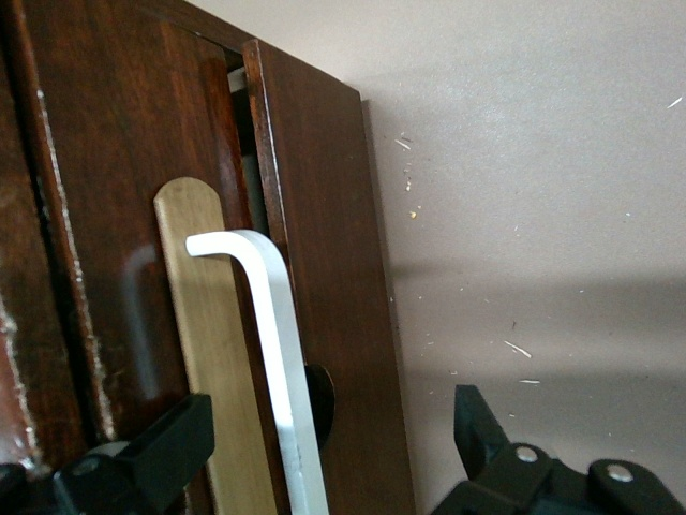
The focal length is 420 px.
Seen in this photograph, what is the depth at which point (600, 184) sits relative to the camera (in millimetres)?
219

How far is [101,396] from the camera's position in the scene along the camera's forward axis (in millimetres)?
115

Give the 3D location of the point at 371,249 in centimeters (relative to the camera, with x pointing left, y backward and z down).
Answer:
(-1.5, -25.6, -0.8)

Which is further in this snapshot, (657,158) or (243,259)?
(657,158)

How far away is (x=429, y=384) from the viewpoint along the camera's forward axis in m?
0.280

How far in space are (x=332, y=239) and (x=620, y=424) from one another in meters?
0.192

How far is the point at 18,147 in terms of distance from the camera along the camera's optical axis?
0.348ft

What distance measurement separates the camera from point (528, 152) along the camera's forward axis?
23.2 cm

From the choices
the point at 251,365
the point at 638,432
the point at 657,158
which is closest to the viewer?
the point at 251,365

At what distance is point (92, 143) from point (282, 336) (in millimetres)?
80

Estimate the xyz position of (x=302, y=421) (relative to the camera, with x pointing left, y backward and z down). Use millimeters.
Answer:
(15, -142, 54)

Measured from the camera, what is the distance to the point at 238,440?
150 millimetres

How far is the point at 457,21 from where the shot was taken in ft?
0.784

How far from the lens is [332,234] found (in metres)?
0.216

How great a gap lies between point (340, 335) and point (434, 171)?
11.9cm

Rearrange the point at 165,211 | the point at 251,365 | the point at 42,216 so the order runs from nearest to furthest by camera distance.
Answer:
1. the point at 42,216
2. the point at 165,211
3. the point at 251,365

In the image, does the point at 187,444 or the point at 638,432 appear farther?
the point at 638,432

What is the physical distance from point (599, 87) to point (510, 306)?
0.127 metres

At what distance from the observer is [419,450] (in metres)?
0.291

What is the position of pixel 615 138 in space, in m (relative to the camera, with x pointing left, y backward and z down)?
(-0.139, -0.213, -0.064)

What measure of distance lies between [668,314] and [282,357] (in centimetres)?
20.5

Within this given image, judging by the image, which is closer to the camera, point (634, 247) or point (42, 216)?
point (42, 216)

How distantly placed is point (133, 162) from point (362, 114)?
177 mm
